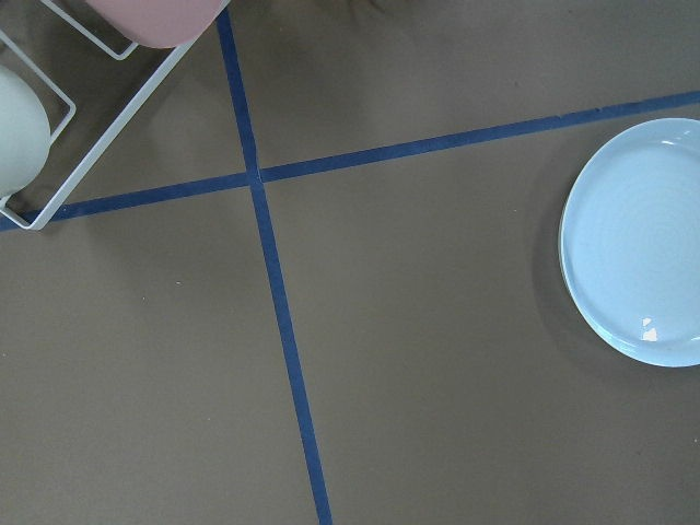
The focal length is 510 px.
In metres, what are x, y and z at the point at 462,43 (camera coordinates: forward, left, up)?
(0.378, -0.083, 0.165)

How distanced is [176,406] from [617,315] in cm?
33.5

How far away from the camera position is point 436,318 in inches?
14.90

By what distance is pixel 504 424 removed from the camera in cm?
38.5

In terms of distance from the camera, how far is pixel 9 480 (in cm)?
34.9

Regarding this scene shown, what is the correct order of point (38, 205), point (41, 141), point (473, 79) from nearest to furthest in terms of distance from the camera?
point (41, 141) → point (38, 205) → point (473, 79)

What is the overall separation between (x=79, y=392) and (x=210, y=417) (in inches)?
3.61

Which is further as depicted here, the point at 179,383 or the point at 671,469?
the point at 671,469

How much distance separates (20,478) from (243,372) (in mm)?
168

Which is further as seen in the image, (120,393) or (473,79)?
(473,79)

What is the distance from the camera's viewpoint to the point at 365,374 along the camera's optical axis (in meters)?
0.374

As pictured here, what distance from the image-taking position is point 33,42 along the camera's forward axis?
1.136 ft

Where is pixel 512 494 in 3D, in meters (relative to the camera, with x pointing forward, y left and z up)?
(0.386, -0.123, -0.174)

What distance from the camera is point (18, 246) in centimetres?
34.8

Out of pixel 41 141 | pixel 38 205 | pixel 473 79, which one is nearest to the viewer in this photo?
pixel 41 141

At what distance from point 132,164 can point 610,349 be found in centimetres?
38.0

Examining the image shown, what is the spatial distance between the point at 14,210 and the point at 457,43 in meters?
0.335

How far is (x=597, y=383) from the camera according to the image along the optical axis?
39.2 centimetres

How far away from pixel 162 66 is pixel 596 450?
1.407 ft

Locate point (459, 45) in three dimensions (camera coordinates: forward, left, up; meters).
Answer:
(0.378, -0.081, 0.164)

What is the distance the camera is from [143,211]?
14.03 inches

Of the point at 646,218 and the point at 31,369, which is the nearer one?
the point at 31,369

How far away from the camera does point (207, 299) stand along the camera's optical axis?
0.361 metres
